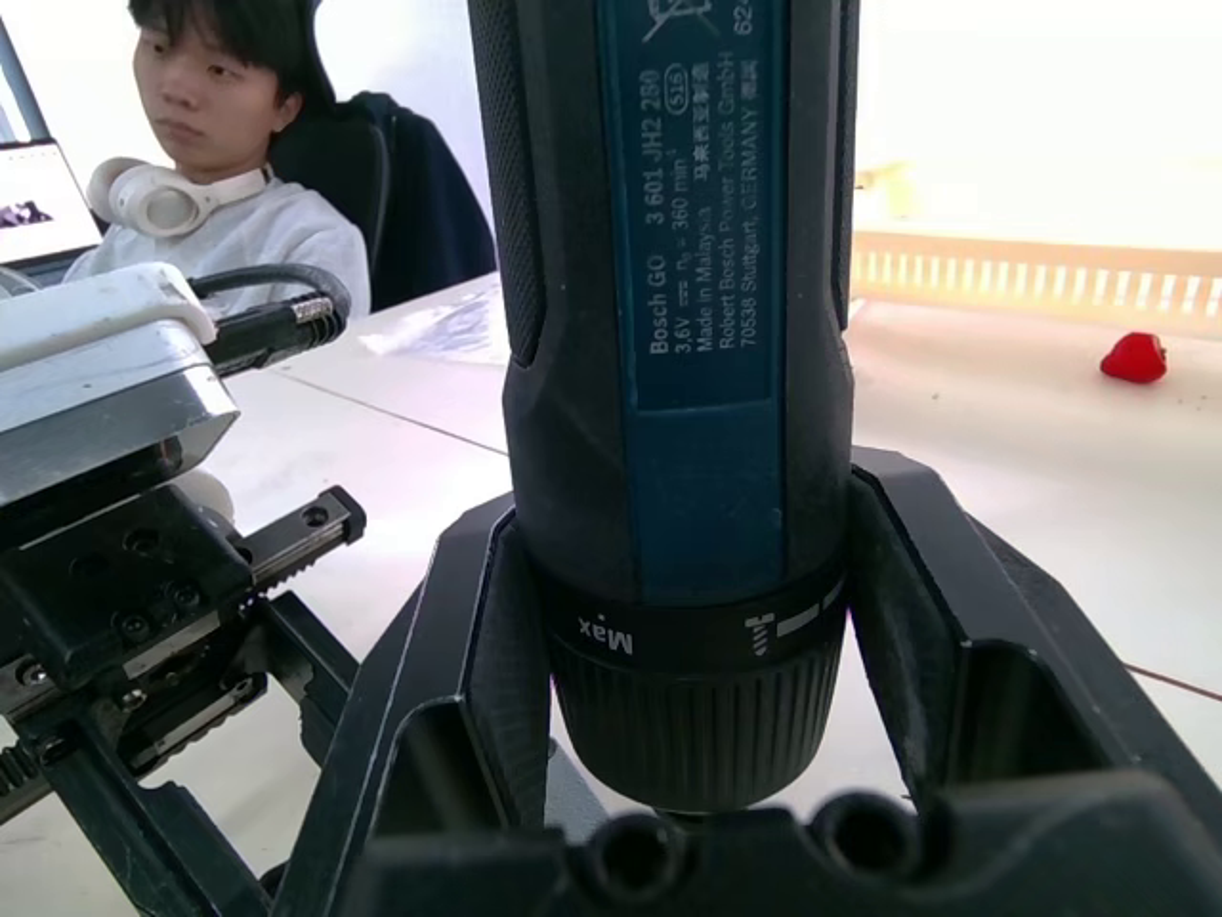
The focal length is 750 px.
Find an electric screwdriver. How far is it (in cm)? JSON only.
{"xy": [669, 138], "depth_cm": 6.0}
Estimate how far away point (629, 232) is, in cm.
6.2
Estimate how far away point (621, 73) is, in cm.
5.9
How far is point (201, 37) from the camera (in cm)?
84.5
